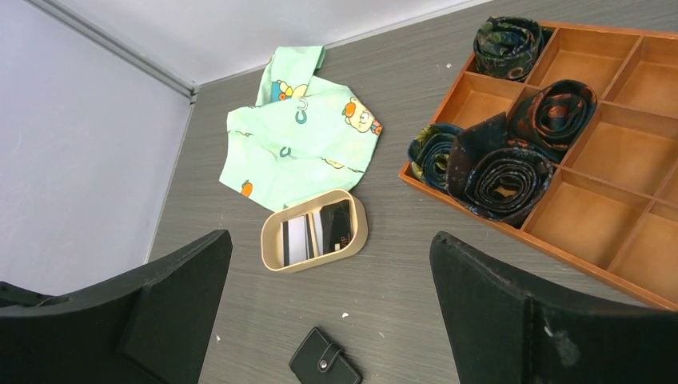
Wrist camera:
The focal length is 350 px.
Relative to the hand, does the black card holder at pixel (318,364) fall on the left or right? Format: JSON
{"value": "left"}

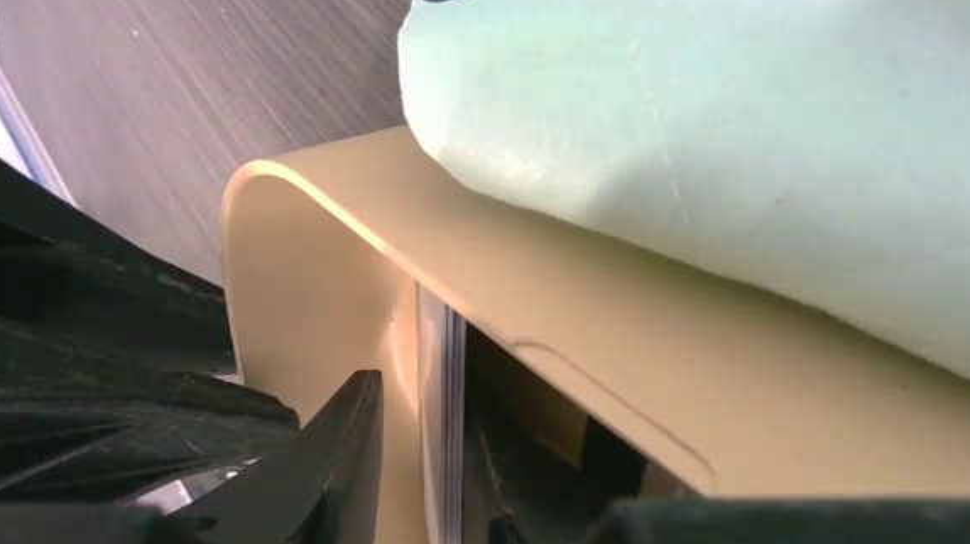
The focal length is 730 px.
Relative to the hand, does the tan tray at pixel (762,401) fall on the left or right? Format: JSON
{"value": "right"}

